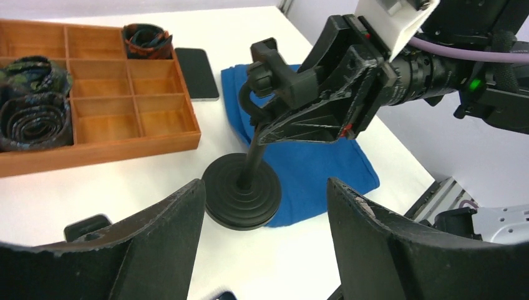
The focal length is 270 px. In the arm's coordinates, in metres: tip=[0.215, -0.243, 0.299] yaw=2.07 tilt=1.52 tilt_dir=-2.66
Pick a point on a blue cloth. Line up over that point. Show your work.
Blue cloth: pixel (305, 162)
Going straight down, the gripper lands at: (192, 283)
Error right in the picture: about 0.167 m
Error up in the picture: about 0.206 m
Picture right, in the arm's axes = (cos(yaw), sin(yaw)) = (cos(2.07), sin(2.07)) = (-0.479, 0.878)
Picture up, in the arm's axes = (-sin(yaw), cos(yaw)) = (-0.878, -0.479)
Move = error right * picture right + error up * picture up = 0.167 * (-0.479, 0.878) + 0.206 * (-0.878, -0.479) = (-0.261, 0.048) m
Goal = tip + move = (0.215, -0.243) + (-0.261, 0.048) = (-0.046, -0.195) m
Distance to move = sqrt((-0.261)^2 + 0.048^2) = 0.265 m
Lined up before the move (within 0.02 m)? 0.265 >= 0.02, so no
